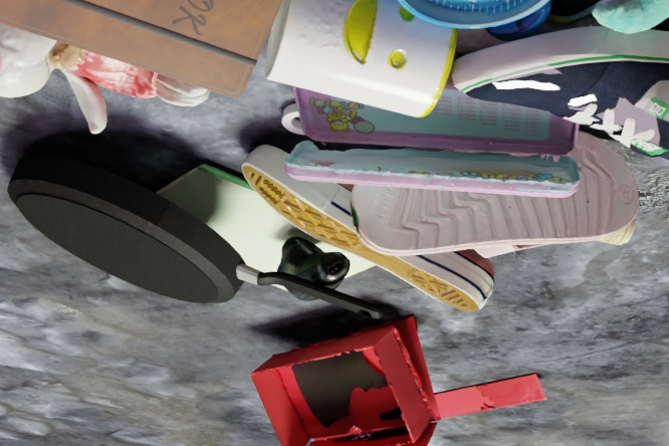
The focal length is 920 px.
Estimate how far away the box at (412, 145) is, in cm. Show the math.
Edge pixels: (283, 127), (572, 147)
True span across the line of sight ≈ 21.4 cm
Span in pixels = √((572 - 283)² + (147 - 127)²) = 290 px
Distance = focal length × true span / span in pixels = 920 × 21.4 / 290 = 67.9 cm
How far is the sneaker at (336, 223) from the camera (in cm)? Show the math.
Edge pixels: (242, 164), (489, 295)
True span across the line of sight ≈ 24.2 cm
Span in pixels = √((489 - 242)² + (295 - 164)²) = 280 px
Distance = focal length × true span / span in pixels = 920 × 24.2 / 280 = 79.5 cm
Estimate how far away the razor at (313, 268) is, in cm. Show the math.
Edge pixels: (281, 248), (346, 275)
True span across the line of sight ≈ 6.7 cm
Span in pixels = √((346 - 281)² + (275 - 248)²) = 70 px
Distance = focal length × true span / span in pixels = 920 × 6.7 / 70 = 88.1 cm
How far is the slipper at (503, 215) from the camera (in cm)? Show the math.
Edge pixels: (354, 215), (636, 184)
True span across the line of sight ≈ 23.2 cm
Span in pixels = √((636 - 354)² + (215 - 184)²) = 284 px
Distance = focal length × true span / span in pixels = 920 × 23.2 / 284 = 75.2 cm
